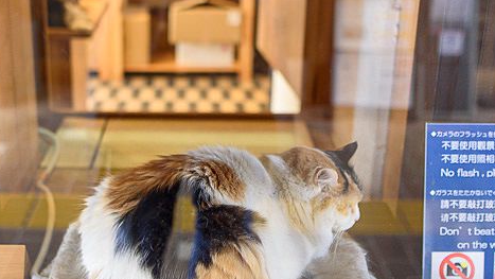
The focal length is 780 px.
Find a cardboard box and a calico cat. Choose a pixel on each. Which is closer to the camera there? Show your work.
Cardboard box: pixel (205, 20), depth: about 368.5 cm
Calico cat: pixel (218, 248), depth: about 115.0 cm
Depths: 115.0 < 368.5
Closer: calico cat
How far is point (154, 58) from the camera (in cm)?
361.1
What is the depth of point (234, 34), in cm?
361.1
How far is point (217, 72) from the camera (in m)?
3.570
